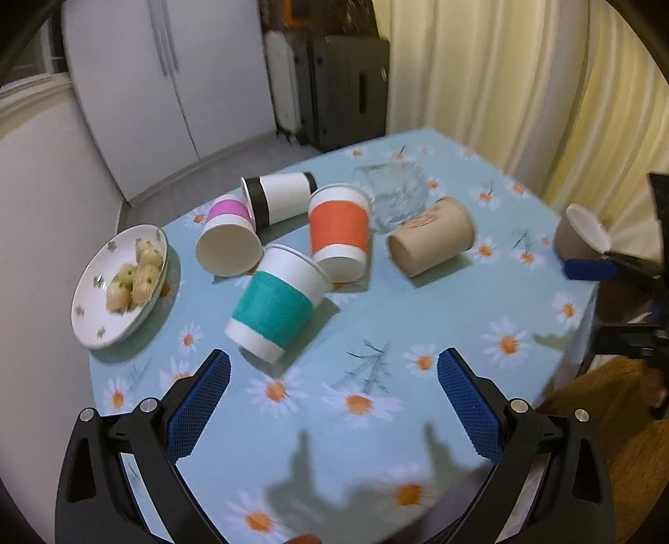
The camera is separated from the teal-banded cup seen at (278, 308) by 21 cm.
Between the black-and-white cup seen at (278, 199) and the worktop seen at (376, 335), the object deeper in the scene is the black-and-white cup.
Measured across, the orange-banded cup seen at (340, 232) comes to 6 cm.
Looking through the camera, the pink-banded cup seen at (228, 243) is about 26 cm away.
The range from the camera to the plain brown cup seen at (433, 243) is 25 cm.
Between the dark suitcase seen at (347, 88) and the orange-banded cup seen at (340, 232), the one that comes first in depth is the orange-banded cup.
